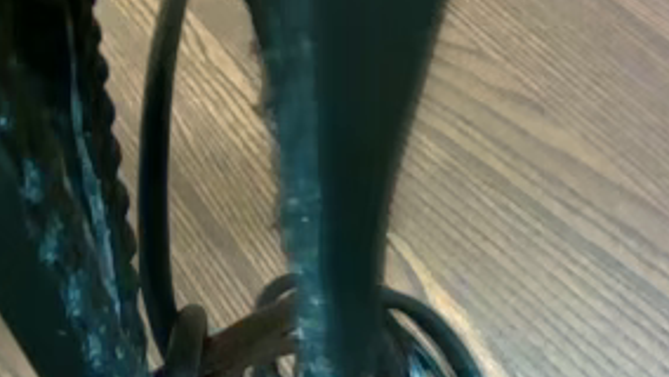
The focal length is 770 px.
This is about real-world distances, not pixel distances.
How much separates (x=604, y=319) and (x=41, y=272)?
0.373 m

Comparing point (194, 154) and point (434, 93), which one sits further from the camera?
point (434, 93)

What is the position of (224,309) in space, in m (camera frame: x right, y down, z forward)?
(-0.056, 0.062, 0.385)

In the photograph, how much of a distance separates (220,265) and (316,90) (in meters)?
0.345

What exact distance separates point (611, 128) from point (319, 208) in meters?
0.425

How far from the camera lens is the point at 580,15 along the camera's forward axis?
1.671 feet

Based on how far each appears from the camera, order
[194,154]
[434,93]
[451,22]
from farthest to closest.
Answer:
[451,22]
[434,93]
[194,154]

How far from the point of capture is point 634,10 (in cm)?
51.4

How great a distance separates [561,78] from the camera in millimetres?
481

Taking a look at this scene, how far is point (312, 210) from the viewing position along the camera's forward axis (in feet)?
0.221

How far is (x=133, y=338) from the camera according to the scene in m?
0.093

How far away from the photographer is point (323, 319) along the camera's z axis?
73 mm

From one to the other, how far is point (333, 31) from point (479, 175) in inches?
15.29

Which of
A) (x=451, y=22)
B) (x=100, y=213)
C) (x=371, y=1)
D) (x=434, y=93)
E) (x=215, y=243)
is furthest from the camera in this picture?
(x=451, y=22)

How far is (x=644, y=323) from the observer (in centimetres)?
40.2

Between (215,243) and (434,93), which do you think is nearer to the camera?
(215,243)

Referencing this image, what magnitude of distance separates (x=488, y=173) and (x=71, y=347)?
1.272ft

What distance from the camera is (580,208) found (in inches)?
17.12

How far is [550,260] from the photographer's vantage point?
0.417m

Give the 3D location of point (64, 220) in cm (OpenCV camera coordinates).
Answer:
(-2.6, 0.3, 7.2)

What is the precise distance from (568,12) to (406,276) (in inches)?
8.29

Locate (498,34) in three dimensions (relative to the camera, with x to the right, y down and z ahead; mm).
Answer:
(95, -92, 497)
